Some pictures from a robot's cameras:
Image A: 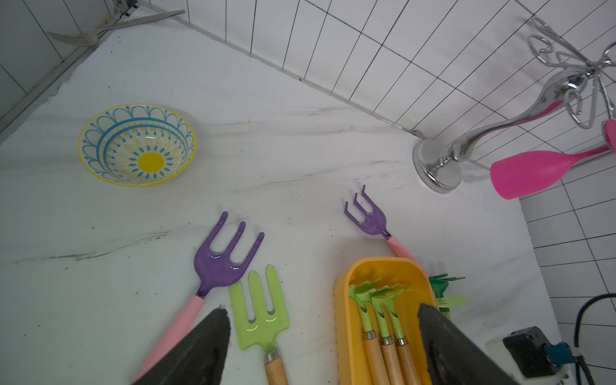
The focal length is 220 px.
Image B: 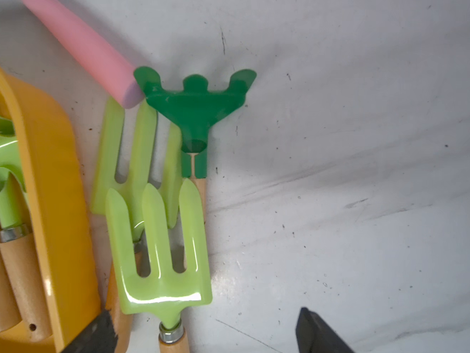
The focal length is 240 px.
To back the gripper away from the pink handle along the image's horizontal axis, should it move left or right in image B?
right

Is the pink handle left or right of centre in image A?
left

